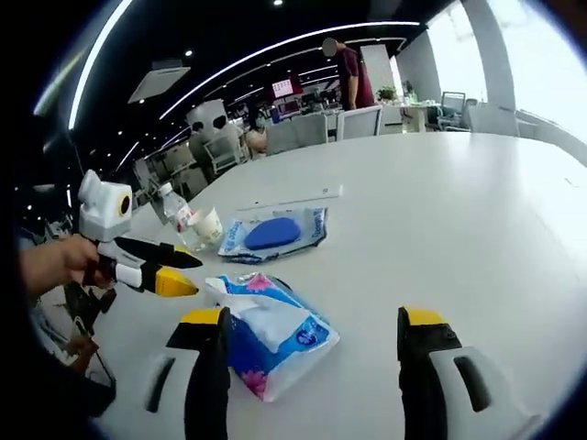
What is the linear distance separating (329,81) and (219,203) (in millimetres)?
5482

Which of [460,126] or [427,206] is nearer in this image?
[427,206]

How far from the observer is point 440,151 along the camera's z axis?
0.541 m

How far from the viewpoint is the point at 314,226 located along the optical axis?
0.346 meters

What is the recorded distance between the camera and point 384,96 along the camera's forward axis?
2692 millimetres

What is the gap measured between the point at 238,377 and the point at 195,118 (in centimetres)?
581.7

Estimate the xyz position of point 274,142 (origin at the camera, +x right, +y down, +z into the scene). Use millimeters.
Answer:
(-242, -547, 1218)

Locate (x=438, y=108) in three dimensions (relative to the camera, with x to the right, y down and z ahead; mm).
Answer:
(1753, -1575, 1881)

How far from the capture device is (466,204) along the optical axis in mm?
295

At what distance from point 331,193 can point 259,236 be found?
0.670ft

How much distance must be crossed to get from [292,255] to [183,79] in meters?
4.976

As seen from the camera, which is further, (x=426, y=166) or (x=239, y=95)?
(x=239, y=95)

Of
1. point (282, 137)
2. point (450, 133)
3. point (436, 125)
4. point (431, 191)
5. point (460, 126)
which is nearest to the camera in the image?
point (431, 191)

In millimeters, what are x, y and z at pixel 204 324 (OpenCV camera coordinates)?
(-54, 51, 79)

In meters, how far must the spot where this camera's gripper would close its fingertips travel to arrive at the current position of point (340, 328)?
0.097

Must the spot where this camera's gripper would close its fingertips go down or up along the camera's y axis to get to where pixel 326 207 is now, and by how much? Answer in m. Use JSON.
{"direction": "up", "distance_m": 0.090}

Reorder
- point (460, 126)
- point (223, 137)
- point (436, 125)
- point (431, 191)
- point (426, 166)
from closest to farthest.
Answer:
point (431, 191), point (426, 166), point (460, 126), point (436, 125), point (223, 137)

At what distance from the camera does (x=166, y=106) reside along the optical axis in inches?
133.78

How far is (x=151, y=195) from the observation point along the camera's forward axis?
3692 mm

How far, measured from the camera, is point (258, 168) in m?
0.904

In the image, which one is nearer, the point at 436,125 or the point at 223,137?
the point at 436,125

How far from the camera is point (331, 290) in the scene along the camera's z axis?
24.7 cm

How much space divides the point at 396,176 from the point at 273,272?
38.1cm

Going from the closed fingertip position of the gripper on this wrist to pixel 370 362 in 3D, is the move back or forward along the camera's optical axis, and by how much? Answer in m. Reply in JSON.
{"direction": "forward", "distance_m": 0.026}

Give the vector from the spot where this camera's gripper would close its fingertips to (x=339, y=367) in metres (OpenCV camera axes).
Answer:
(0.019, 0.092, 0.031)

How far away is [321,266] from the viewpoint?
28.6cm

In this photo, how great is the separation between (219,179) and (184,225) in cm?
71.9
